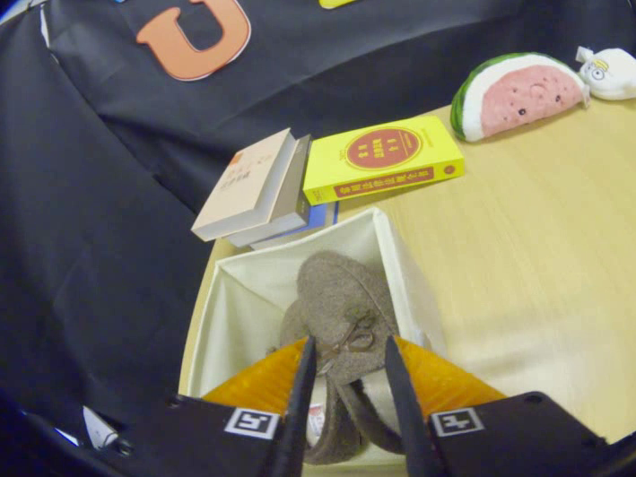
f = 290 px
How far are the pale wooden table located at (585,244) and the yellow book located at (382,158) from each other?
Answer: 35.4 centimetres.
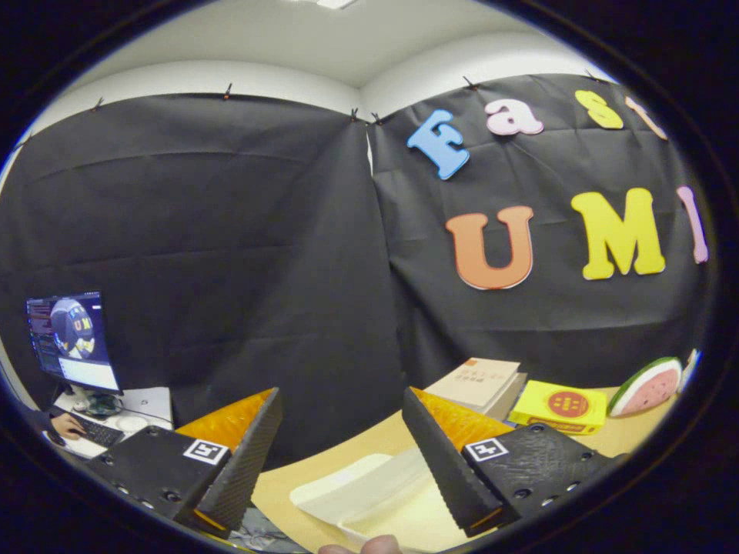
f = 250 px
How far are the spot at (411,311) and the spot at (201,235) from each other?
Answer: 90.3 centimetres.
